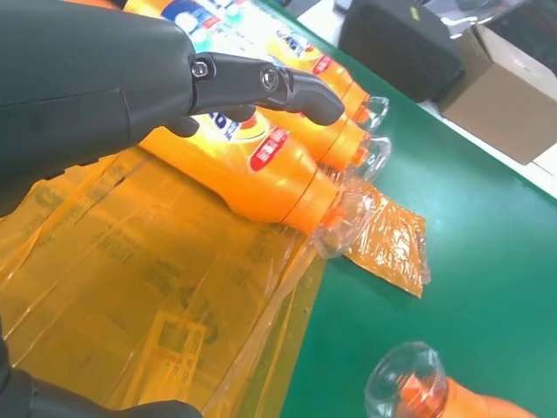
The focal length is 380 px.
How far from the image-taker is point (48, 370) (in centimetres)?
19.7

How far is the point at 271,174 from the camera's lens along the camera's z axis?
0.29 m

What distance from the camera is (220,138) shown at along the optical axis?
11.31 inches

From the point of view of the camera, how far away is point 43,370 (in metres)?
0.20

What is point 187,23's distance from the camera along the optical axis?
358mm

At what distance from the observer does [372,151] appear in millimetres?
401

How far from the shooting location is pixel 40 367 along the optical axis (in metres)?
0.20

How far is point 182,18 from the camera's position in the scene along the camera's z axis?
14.09 inches
